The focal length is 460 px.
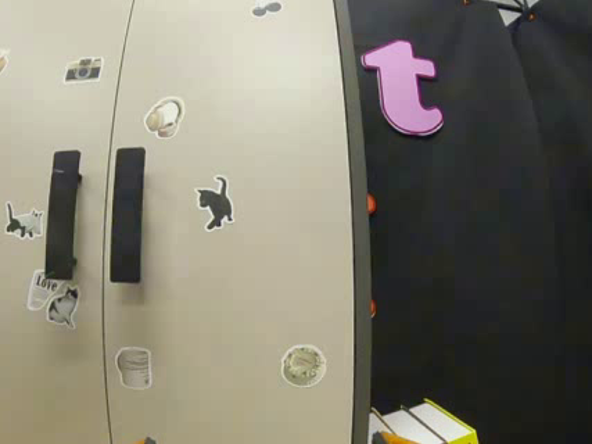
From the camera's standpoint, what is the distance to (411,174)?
93.1cm

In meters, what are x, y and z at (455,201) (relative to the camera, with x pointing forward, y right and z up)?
(0.912, 0.344, 0.050)

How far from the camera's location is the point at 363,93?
3.182 feet

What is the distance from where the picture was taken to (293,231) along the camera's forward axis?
1.385ft

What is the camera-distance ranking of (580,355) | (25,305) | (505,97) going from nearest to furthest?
(25,305)
(580,355)
(505,97)

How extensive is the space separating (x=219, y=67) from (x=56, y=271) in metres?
0.292

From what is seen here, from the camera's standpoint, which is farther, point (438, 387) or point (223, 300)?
point (438, 387)

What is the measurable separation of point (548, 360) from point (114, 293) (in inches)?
34.50

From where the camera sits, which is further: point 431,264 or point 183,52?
point 431,264

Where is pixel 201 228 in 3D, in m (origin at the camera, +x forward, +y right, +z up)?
(0.415, -0.089, -0.007)

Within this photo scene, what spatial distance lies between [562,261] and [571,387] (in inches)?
12.55

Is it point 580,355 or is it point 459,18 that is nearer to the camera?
point 580,355

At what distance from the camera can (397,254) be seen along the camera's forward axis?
35.16 inches

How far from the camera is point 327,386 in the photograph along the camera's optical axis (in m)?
0.401

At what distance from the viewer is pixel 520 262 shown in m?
0.869

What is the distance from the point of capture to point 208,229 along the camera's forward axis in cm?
41.5

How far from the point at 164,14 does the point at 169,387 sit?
472 mm

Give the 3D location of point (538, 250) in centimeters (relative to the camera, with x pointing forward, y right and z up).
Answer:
(87.2, 53.6, -6.7)

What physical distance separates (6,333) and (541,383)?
0.975 m

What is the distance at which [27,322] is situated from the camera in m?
0.381

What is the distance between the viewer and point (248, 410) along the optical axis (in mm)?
390

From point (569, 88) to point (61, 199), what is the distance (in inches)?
41.88

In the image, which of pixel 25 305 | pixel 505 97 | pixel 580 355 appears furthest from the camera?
pixel 505 97
